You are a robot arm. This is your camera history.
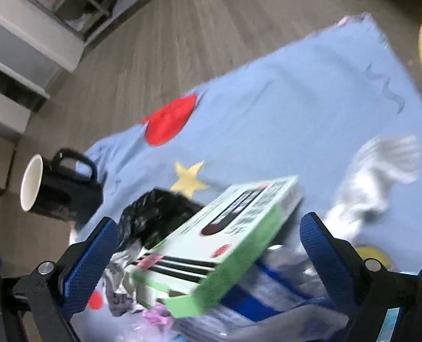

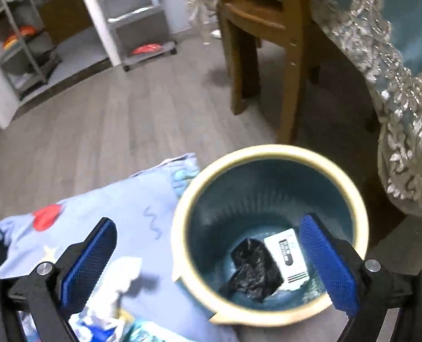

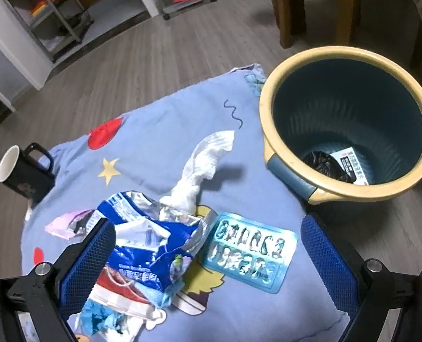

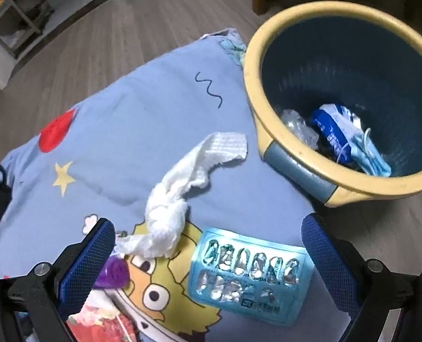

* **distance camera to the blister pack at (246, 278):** 16.7 centimeters
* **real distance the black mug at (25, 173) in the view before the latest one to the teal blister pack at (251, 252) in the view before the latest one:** 40.4 centimeters
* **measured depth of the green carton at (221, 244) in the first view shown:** 12.3 centimeters
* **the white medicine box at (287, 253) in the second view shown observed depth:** 47.2 centimeters
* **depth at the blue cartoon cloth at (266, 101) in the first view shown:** 22.5 centimeters
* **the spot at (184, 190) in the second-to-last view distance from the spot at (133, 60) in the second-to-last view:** 100.9 centimeters
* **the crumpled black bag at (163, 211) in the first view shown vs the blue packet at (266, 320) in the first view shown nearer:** The blue packet
